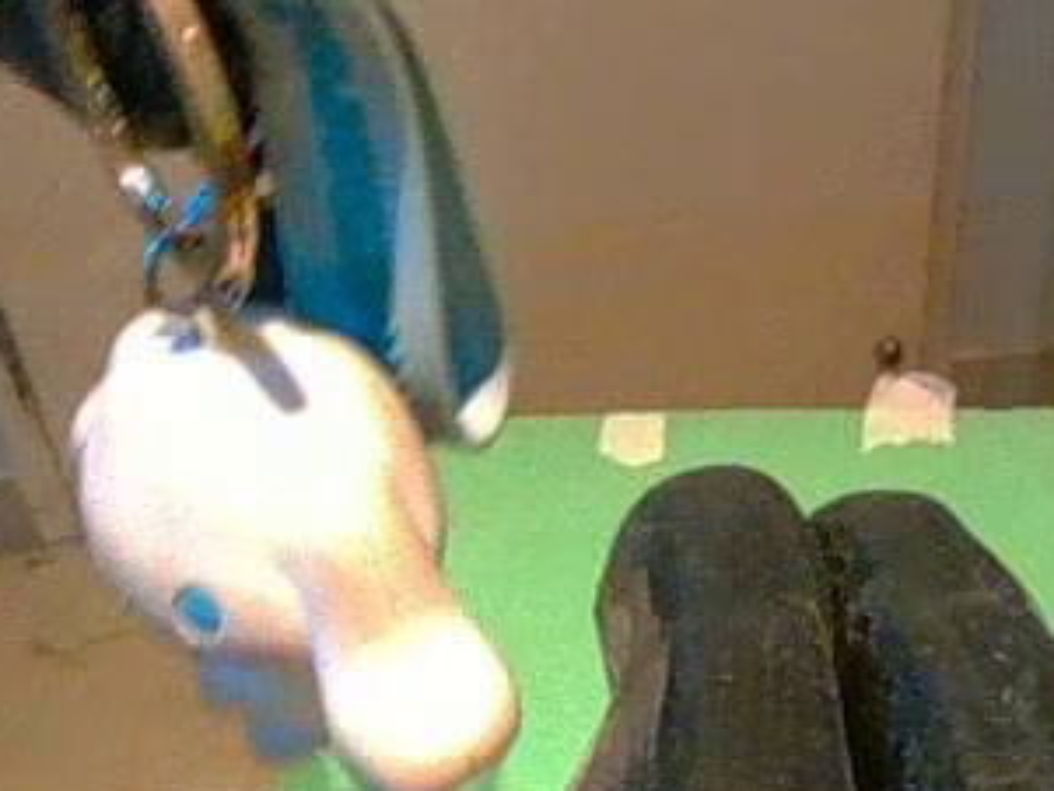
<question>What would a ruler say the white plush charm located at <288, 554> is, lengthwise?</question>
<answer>42 millimetres.</answer>
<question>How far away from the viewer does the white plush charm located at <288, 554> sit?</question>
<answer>116 millimetres.</answer>
